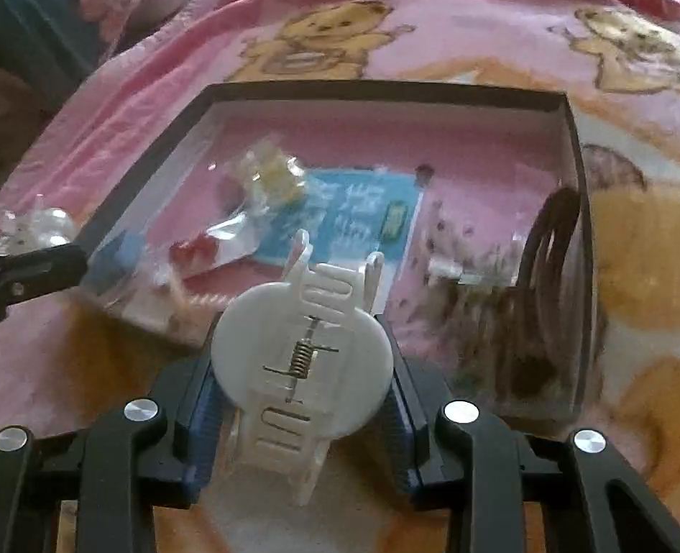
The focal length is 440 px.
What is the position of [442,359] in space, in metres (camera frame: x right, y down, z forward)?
(0.045, 0.037, 0.188)

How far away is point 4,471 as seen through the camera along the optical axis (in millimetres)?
53

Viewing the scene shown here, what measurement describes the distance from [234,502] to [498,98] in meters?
0.300

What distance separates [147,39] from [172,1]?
0.177 m

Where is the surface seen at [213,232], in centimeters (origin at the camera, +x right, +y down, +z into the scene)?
(-7.8, -2.6, 26.2)

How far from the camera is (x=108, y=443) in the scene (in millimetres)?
66

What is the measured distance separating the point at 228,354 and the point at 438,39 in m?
0.427

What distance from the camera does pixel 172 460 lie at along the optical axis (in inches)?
2.75

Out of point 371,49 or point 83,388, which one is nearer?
point 83,388

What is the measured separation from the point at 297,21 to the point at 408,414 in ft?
1.787

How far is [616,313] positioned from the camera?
20.6 cm

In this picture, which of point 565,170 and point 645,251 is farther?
point 565,170

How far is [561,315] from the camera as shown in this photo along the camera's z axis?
0.599 feet

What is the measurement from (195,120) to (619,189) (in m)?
0.338

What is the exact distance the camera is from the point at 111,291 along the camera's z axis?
0.249 m

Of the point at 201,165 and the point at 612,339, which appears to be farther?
the point at 201,165

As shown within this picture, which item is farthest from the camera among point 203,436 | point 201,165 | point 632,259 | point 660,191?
point 201,165

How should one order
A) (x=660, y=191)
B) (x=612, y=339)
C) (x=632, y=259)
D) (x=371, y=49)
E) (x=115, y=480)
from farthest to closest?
1. (x=371, y=49)
2. (x=660, y=191)
3. (x=632, y=259)
4. (x=612, y=339)
5. (x=115, y=480)

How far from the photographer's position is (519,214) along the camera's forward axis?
0.830 feet

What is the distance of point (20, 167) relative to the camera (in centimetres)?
39.7

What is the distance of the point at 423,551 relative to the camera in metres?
0.158

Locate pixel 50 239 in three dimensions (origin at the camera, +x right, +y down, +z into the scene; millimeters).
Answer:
(-124, -12, 160)

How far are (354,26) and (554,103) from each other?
28.7cm
